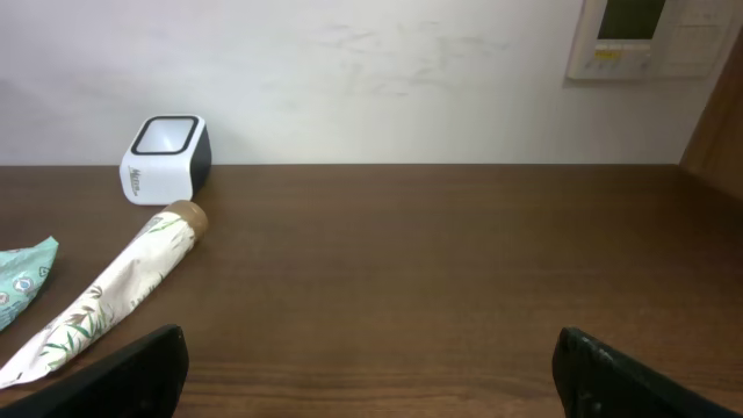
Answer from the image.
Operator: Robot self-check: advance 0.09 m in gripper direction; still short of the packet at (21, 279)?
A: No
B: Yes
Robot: B
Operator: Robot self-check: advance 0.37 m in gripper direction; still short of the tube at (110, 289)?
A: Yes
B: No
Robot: B
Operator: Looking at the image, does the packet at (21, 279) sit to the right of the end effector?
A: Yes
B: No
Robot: B
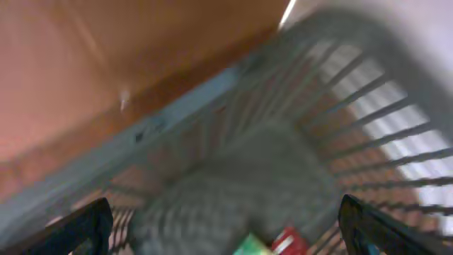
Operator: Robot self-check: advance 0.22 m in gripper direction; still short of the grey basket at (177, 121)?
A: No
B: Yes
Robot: A
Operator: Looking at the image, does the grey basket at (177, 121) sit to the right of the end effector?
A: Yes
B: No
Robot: B
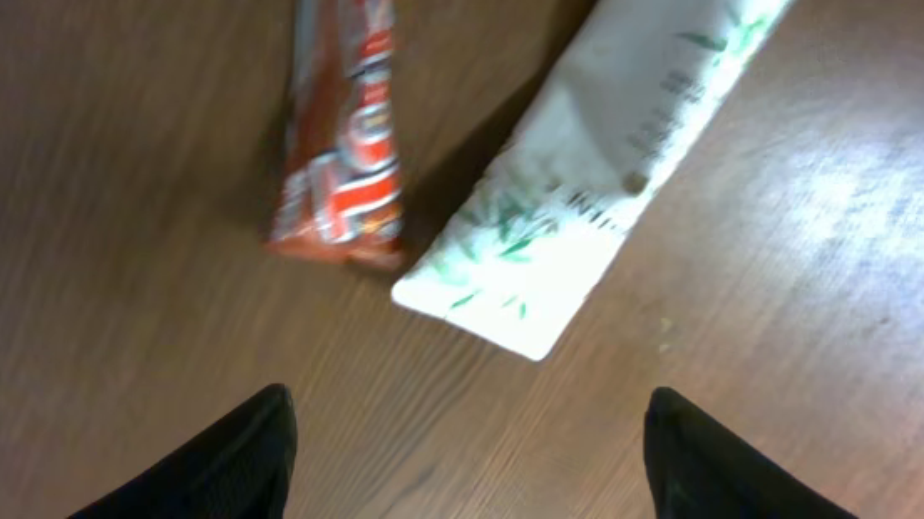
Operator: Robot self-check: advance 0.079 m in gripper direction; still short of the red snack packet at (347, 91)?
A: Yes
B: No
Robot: A
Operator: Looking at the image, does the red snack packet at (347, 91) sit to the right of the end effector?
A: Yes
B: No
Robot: B
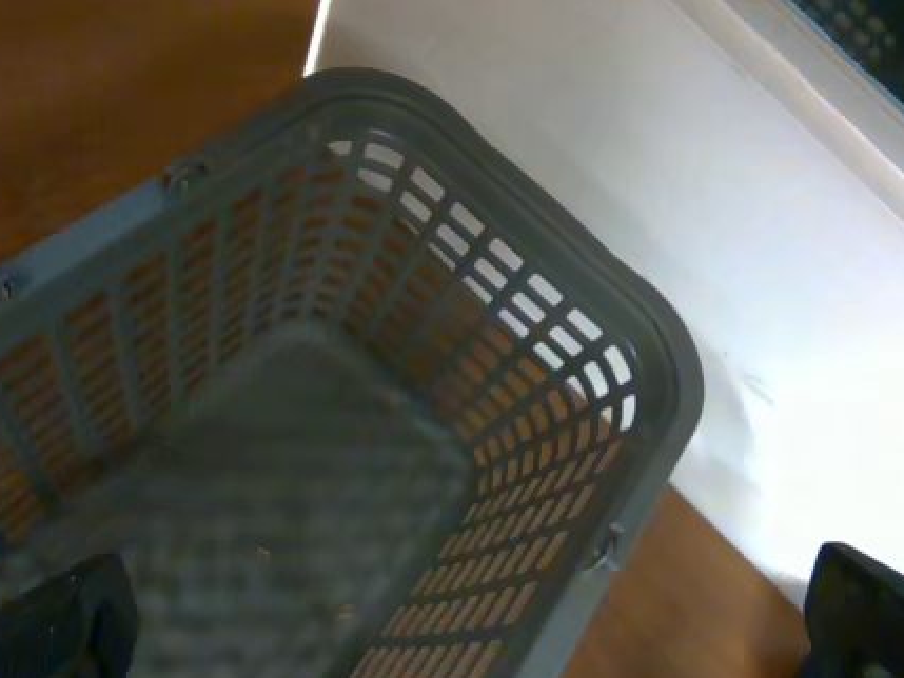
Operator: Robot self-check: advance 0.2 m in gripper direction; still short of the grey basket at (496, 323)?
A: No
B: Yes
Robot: B
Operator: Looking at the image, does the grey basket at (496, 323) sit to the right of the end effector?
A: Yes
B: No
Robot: A
